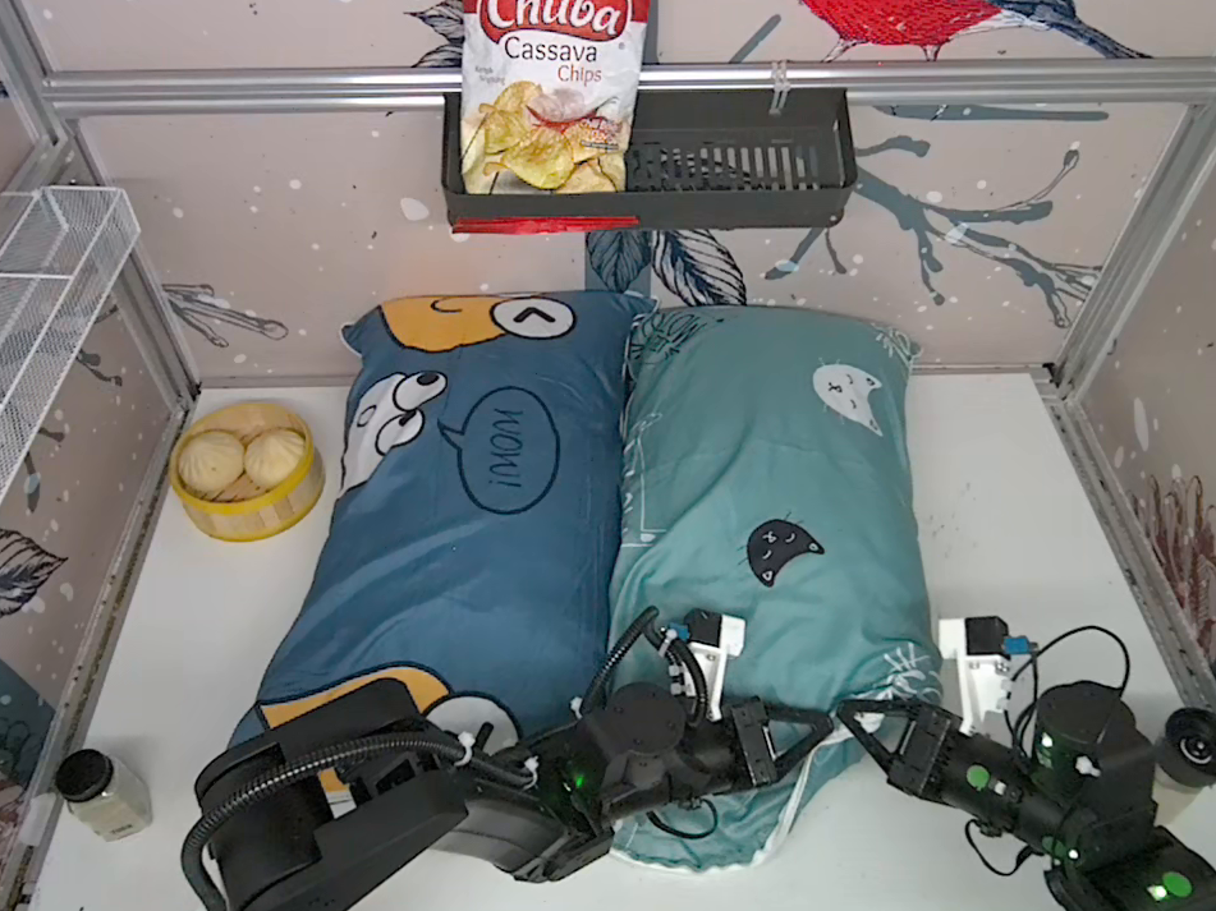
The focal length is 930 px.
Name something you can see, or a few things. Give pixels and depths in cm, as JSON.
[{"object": "blue cartoon pillow", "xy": [462, 555], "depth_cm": 89.2}, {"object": "teal cat pillow", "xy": [769, 472], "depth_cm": 91.0}, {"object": "small black-lidded jar", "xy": [97, 788], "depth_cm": 79.2}, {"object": "yellow tub of biscuits", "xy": [243, 472], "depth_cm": 108.6}, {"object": "black round knob", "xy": [1197, 746], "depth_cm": 78.9}, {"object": "red Chuba chips bag", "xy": [558, 23], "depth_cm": 84.2}]
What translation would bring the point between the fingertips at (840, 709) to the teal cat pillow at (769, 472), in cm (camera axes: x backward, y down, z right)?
-13.8, -19.5, -3.1
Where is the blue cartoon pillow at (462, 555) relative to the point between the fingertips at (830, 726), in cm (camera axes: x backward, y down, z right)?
-11.5, -13.1, -32.3
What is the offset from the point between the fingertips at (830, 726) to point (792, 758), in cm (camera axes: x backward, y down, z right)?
3.2, 1.6, -3.9
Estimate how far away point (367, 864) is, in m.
0.468
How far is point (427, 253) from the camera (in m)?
1.141
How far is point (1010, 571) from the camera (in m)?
1.052
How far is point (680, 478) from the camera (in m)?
0.941
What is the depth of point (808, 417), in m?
0.968
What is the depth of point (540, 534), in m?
0.914
